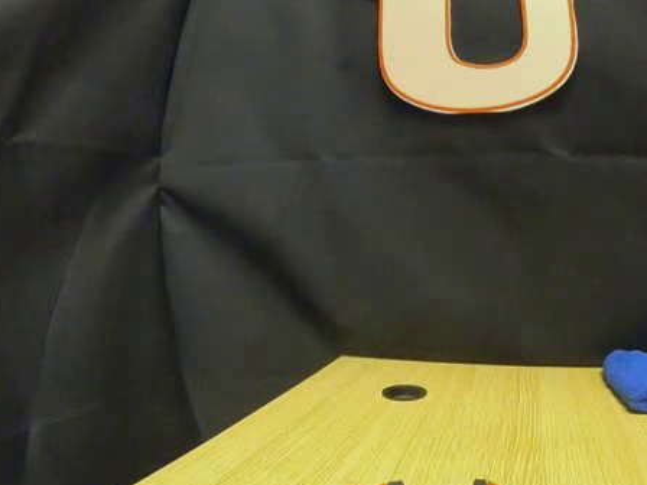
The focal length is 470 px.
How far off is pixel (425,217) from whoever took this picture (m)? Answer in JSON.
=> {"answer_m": 0.630}
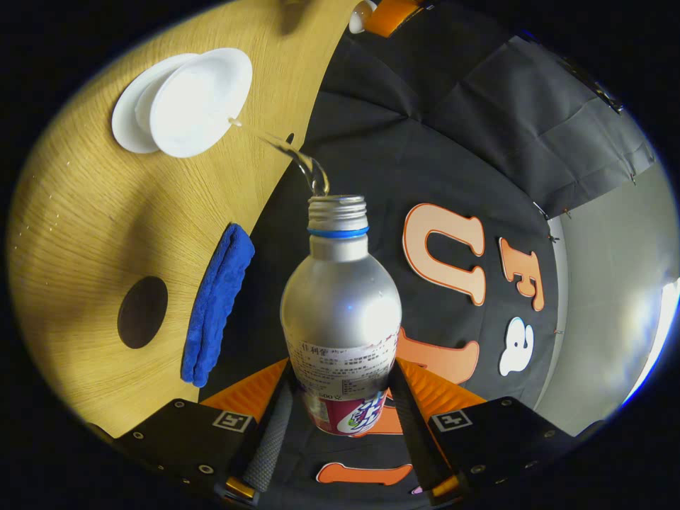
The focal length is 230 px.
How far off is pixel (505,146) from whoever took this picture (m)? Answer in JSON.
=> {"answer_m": 0.642}
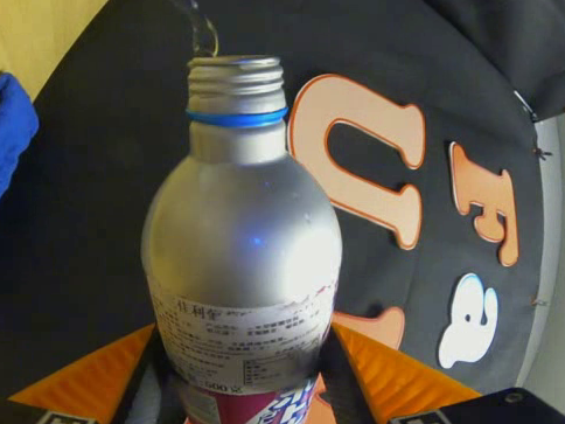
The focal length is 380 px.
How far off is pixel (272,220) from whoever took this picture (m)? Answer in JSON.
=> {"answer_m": 0.085}
